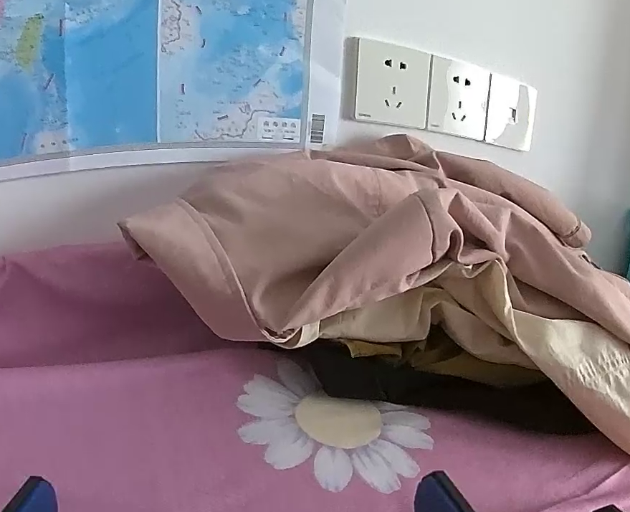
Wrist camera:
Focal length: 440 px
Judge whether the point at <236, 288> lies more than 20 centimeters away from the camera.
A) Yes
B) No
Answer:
A
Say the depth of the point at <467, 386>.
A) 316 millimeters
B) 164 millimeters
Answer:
A
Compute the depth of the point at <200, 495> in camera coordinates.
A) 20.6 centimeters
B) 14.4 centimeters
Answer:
A
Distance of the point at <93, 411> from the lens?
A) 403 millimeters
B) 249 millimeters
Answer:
B
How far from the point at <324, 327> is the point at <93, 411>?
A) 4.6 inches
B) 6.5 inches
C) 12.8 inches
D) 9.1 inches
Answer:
B
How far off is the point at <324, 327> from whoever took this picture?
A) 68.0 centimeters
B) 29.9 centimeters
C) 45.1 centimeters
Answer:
B
